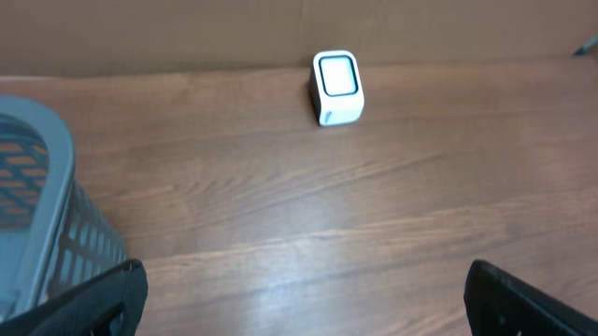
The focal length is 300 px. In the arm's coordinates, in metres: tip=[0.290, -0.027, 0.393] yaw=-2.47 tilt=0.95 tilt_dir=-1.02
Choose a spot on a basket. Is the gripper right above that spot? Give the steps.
Basket: pixel (67, 250)
Where the gripper would land: (254, 316)
Offset right in the picture ≈ -0.170 m
Offset up in the picture ≈ 0.042 m
Picture right, in the arm's axes = (cos(yaw), sin(yaw)) = (cos(-2.47), sin(-2.47)) = (-0.783, -0.622)
Picture up, in the arm's axes = (-sin(yaw), cos(yaw)) = (0.622, -0.783)
Move = offset right × picture right + offset up × picture up = -0.170 × (-0.783, -0.622) + 0.042 × (0.622, -0.783) = (0.159, 0.073) m
Goal = tip + move = (0.290, -0.027) + (0.159, 0.073) = (0.449, 0.046) m
Length of the move = √(0.159² + 0.073²) = 0.175 m
Lined up (within 0.02 m)? 0.175 ≥ 0.02, so no
